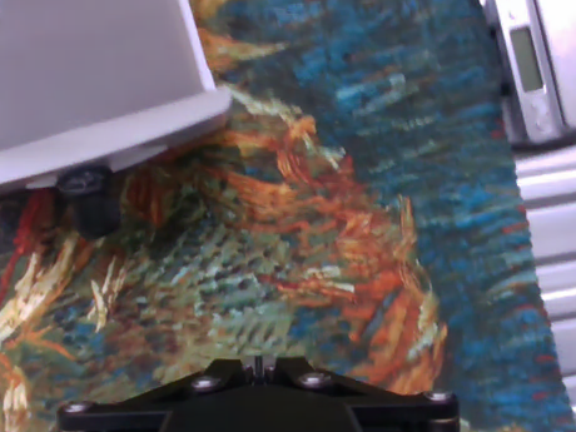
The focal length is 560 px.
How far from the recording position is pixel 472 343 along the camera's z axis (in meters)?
0.390

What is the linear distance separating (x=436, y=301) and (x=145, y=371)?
0.654 ft

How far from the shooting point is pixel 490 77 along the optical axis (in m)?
0.404

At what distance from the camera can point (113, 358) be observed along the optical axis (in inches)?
14.41

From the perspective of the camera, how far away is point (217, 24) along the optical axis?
0.387m

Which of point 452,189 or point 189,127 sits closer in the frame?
point 189,127

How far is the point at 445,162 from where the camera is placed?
0.397m

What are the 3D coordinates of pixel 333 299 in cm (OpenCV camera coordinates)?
(3.1, 5.7, 38.3)

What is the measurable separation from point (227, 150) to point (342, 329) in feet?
0.471

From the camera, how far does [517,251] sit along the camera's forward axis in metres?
0.398

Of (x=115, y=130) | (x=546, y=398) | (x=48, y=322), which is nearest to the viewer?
(x=115, y=130)

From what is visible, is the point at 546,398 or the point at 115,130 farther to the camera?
the point at 546,398

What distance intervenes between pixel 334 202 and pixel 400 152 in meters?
0.058

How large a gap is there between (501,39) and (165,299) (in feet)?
0.956

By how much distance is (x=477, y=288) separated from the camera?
15.49 inches

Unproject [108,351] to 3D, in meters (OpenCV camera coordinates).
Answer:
(-0.117, 0.088, 0.366)

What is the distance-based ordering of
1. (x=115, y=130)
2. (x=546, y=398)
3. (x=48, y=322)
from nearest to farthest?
(x=115, y=130)
(x=48, y=322)
(x=546, y=398)

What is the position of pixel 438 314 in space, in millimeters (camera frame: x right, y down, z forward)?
(102, 67, 390)

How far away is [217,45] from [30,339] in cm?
23.0

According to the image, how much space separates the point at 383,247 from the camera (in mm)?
389

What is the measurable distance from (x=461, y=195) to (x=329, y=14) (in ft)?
0.511

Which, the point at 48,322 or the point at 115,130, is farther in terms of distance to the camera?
the point at 48,322

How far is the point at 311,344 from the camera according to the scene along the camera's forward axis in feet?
1.246
